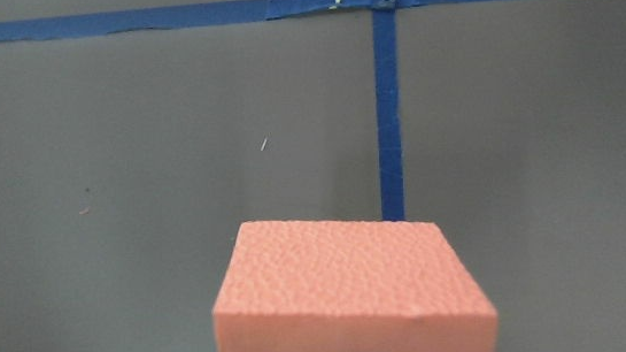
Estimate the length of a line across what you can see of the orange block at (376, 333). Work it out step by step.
Real span ~ 6.9 cm
Opposite edges: (216, 333), (495, 333)
Span in the image = 495 - 216 = 279 px
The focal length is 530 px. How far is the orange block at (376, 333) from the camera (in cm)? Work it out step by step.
Distance = focal length * real span / span in the image = 530 * 6.9 / 279 = 13.1 cm
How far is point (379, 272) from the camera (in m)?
0.143
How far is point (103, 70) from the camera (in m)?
0.239
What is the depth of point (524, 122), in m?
0.226
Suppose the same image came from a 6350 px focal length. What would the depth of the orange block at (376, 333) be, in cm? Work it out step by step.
Distance = focal length * real span / span in the image = 6350 * 6.9 / 279 = 157.0 cm
